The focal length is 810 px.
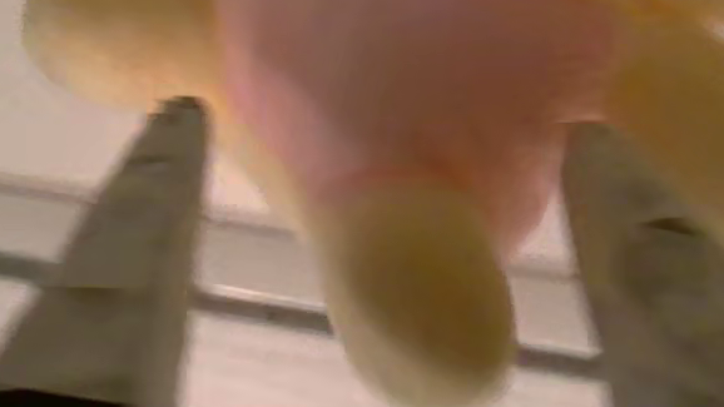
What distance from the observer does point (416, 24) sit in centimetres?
11.5

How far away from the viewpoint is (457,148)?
11.6 cm

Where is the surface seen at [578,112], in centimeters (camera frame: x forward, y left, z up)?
(12.2, -3.2, 1.4)

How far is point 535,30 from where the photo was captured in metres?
0.117

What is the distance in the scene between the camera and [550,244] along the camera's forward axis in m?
0.205

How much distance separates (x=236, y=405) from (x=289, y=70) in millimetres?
130

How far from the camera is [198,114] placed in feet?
0.400

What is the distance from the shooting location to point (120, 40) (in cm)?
13.0

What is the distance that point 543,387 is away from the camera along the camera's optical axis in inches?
8.42

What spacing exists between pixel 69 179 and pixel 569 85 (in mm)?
136

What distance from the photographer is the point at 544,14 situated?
0.117 meters

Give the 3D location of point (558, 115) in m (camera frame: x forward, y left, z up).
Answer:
(0.120, -0.028, 0.013)

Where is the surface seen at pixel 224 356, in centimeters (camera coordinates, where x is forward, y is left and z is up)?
(22.1, 3.8, -4.2)

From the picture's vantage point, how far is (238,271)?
0.702 ft
